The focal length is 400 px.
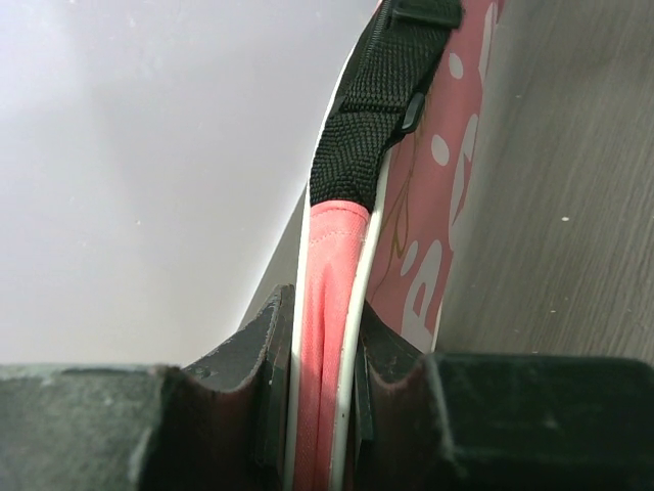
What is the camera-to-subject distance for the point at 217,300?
742mm

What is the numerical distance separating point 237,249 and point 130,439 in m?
0.730

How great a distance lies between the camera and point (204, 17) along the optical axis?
2.210 ft

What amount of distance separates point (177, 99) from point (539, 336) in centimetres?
63.5

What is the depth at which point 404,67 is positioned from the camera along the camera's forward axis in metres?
0.104

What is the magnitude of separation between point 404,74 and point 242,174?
0.663 meters

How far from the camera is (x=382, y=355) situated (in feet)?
0.277

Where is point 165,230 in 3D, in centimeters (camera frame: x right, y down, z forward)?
(-27.9, -2.9, 68.4)

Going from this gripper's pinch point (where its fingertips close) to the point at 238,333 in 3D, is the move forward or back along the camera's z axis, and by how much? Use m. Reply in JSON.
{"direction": "back", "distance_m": 0.050}

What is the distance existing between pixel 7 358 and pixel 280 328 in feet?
2.293

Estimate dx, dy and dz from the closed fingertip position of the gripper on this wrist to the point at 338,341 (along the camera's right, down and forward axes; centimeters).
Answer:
(0.6, 0.2, -6.1)

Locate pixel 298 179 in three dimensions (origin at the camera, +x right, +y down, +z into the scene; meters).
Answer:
(-0.057, -0.134, 0.789)

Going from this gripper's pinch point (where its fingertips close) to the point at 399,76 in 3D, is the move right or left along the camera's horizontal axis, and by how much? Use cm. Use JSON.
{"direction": "right", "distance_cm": 2.2}

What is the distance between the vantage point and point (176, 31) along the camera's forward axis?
2.152ft

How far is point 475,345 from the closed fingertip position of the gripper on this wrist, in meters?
0.244

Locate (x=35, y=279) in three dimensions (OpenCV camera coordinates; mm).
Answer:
(-446, 49, 605)

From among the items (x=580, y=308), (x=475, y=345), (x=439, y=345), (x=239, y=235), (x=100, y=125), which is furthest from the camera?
(x=239, y=235)

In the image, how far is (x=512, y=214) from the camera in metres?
0.372

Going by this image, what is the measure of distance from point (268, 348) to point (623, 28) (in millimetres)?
452

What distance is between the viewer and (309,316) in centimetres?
9.2

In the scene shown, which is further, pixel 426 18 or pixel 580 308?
pixel 580 308

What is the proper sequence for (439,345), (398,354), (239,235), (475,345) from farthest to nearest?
(239,235) > (439,345) > (475,345) > (398,354)

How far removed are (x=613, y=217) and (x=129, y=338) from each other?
693mm

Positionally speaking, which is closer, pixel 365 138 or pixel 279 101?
pixel 365 138

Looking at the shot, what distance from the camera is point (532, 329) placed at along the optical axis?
1.023 ft

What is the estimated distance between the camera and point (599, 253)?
0.297m
